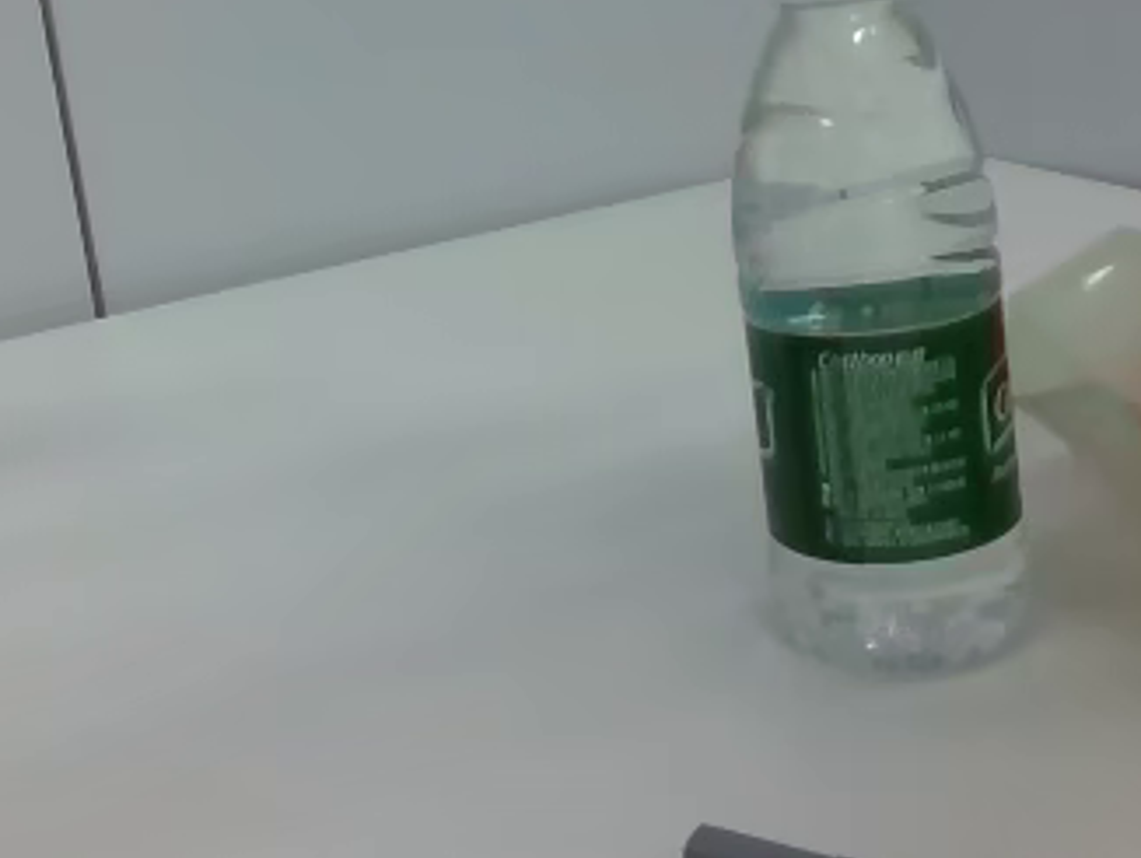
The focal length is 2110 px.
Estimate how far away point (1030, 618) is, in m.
0.507
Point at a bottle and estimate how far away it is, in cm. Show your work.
Position in the image: (862, 190)
Edge pixels: (743, 292), (998, 270)
Size in pixels = √((998 - 743)² + (292 - 270)²) = 256 px
Physical size ≈ 5.7 cm
Distance from the camera = focal length × physical size / size in pixels = 2110 × 5.7 / 256 = 47.0 cm
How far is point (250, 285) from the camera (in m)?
0.934
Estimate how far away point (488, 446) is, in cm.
68.1
